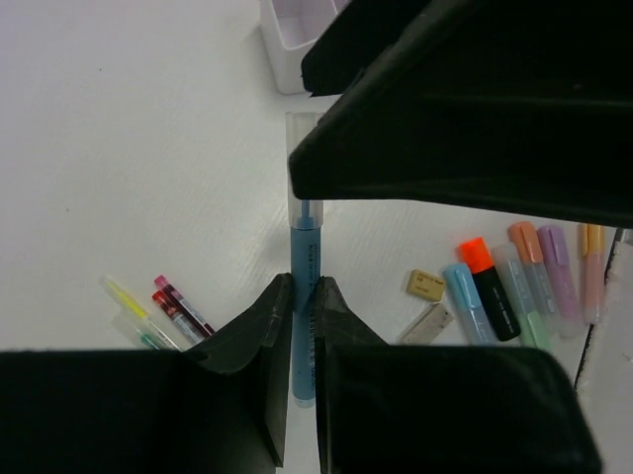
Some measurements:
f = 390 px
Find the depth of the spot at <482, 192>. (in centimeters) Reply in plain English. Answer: Estimated at 8.5 cm.
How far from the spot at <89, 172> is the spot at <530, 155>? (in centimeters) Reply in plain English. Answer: 37.1 cm
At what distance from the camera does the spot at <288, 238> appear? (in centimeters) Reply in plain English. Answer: Close to 36.7 cm.
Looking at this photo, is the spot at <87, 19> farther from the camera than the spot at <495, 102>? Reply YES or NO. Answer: YES
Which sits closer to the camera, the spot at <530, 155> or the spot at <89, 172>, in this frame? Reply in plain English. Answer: It's the spot at <530, 155>.
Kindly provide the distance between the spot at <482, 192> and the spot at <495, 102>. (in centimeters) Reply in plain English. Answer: My estimate is 2.0 cm.
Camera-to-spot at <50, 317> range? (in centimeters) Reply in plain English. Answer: The camera is 31.9 cm from the spot at <50, 317>.
